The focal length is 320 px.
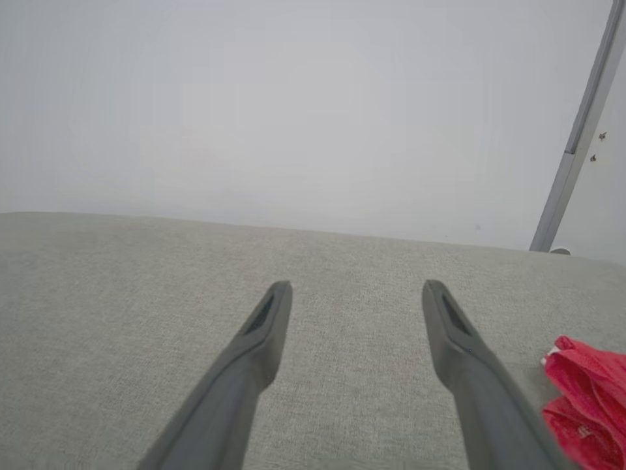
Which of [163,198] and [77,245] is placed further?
[163,198]

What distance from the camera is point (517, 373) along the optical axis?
0.757ft

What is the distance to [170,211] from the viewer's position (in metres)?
0.696

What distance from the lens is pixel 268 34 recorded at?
1.624 ft

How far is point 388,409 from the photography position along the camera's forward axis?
8.44 inches

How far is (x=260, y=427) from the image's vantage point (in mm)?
210

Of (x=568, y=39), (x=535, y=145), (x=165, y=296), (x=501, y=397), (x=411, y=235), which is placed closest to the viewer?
(x=501, y=397)

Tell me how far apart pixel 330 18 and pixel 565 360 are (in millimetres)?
506

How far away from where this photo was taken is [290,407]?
221mm

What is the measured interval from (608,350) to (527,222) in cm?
35.6

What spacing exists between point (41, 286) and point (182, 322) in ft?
0.614

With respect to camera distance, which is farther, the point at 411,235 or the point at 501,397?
the point at 411,235

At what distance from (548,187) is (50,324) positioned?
695mm

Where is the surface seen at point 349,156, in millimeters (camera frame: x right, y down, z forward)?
(64, -137, 563)

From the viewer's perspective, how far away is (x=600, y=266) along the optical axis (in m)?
0.374

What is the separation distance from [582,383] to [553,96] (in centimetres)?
45.2

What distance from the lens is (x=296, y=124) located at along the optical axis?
1.819 feet

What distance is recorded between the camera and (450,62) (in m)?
0.460

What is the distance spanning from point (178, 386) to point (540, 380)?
0.882 ft

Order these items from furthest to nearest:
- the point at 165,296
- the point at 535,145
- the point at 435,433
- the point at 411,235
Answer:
the point at 411,235, the point at 535,145, the point at 165,296, the point at 435,433

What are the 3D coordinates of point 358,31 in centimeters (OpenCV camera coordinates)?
(6.7, -30.2, 46.7)

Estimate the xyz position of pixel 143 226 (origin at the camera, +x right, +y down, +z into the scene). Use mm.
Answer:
(-242, -12, 486)
